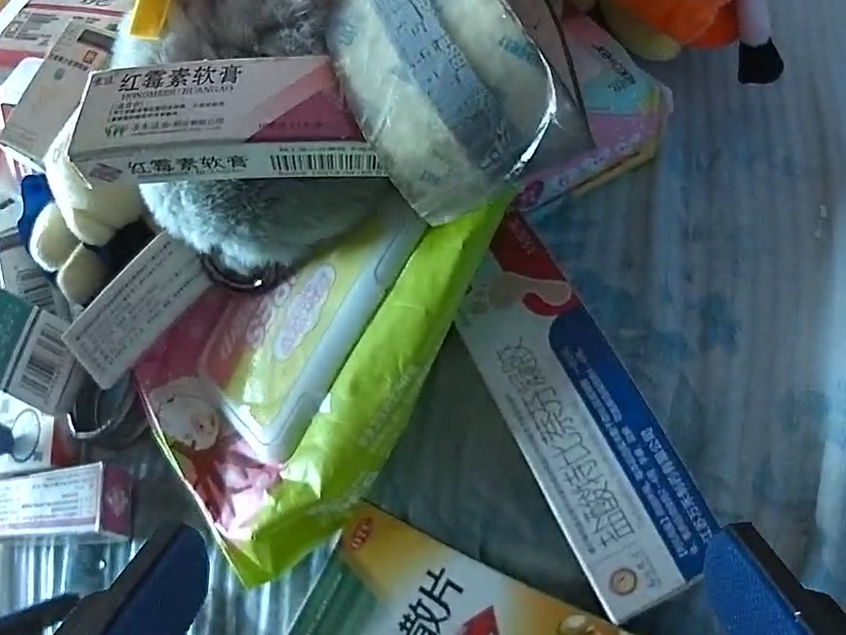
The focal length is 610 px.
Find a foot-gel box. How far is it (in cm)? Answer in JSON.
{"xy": [629, 510], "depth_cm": 16.3}
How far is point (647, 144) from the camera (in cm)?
21.2
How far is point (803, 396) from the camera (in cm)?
18.1
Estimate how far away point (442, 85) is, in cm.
12.7
